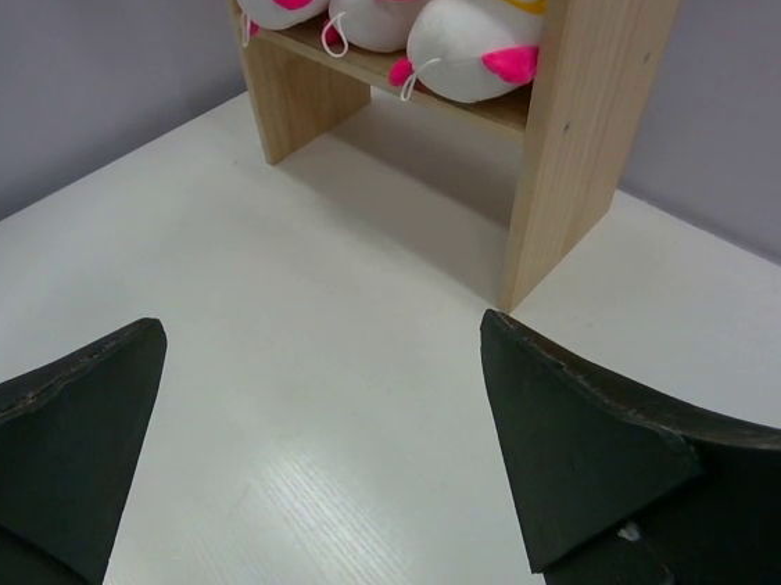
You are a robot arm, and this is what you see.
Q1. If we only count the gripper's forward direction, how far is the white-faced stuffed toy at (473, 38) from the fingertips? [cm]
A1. ~27.0 cm.

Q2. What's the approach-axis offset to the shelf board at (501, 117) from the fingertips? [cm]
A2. ~26.9 cm.

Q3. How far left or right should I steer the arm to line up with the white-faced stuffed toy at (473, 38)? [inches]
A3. Right: 3.8 in.

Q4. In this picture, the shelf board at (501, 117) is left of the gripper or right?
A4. Right.

